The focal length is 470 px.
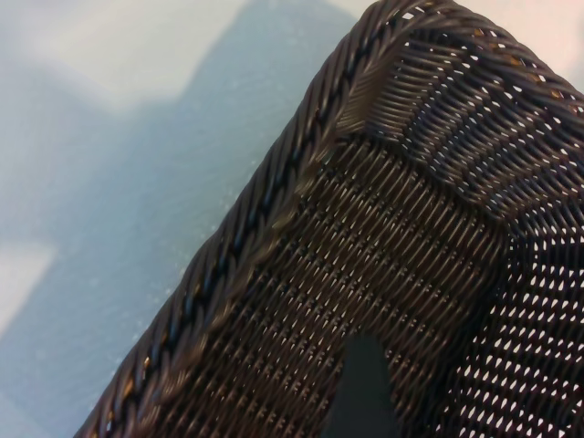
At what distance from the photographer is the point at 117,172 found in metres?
0.276

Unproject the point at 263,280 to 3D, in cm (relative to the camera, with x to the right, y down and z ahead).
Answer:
(-2.0, 4.3, 27.7)

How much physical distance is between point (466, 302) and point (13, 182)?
0.915 ft

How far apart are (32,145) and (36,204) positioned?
3.3 cm

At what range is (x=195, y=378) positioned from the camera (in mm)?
263

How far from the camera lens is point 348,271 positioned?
11.42 inches

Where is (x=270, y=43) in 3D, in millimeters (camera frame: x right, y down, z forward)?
(-18, -107, 309)

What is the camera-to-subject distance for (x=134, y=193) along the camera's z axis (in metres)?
0.277

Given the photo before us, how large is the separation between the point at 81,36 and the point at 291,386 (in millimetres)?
240

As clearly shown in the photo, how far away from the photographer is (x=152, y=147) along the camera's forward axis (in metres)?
0.282

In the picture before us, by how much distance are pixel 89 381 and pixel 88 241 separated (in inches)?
3.00

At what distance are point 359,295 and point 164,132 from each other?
15.4 cm

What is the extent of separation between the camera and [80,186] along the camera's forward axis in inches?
10.69

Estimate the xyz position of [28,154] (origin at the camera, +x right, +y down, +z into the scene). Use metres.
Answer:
(-0.150, -0.029, 0.265)

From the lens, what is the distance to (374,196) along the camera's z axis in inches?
11.81

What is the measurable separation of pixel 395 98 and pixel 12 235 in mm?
229

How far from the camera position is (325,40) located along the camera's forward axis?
319 millimetres

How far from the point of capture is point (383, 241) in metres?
0.298
